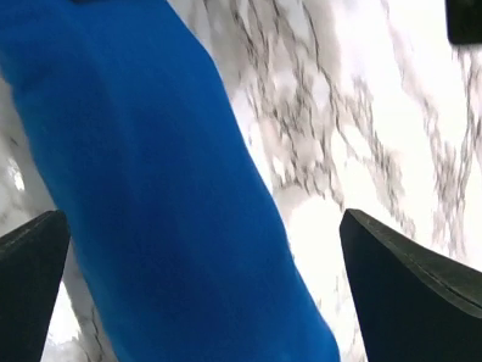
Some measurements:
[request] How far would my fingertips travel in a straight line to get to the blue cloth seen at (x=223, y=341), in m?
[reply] 0.04 m
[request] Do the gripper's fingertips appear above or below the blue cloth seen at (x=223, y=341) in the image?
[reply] above
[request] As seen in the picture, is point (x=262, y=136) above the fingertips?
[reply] yes
